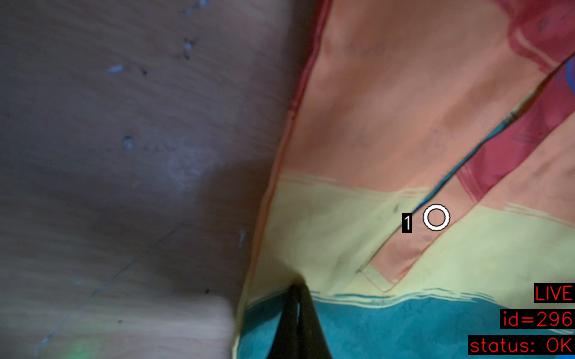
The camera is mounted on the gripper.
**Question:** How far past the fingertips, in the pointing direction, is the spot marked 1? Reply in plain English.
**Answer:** Along where the gripper points, the separation between its tips and the spot marked 1 is 1.3 cm.

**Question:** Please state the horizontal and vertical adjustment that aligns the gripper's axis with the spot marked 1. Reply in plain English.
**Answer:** The horizontal and vertical correction to target the spot marked 1 is 6.7 cm to the right and 3.2 cm up.

